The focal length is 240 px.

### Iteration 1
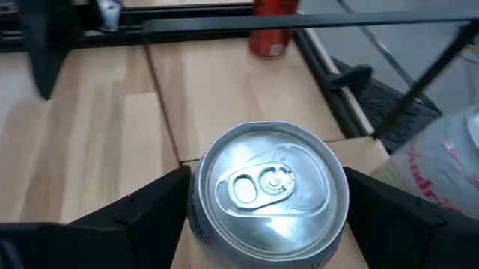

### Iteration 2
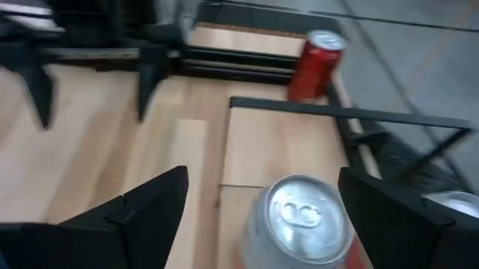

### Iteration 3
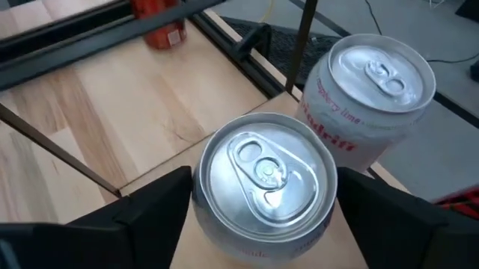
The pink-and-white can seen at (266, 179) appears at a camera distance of 9.2 cm.
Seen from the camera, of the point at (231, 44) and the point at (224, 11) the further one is the point at (224, 11).
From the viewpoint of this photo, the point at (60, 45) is 34.8 cm away.
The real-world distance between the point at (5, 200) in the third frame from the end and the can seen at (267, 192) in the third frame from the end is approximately 28.8 cm.
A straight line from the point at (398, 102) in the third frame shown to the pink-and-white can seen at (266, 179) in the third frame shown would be 7.8 cm long.
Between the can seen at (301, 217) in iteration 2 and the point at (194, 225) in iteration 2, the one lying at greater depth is the point at (194, 225) in iteration 2.
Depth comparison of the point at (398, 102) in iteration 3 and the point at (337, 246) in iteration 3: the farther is the point at (337, 246) in iteration 3.
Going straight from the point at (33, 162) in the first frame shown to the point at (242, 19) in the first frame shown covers 27.9 cm.
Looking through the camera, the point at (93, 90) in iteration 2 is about 40.7 cm away.
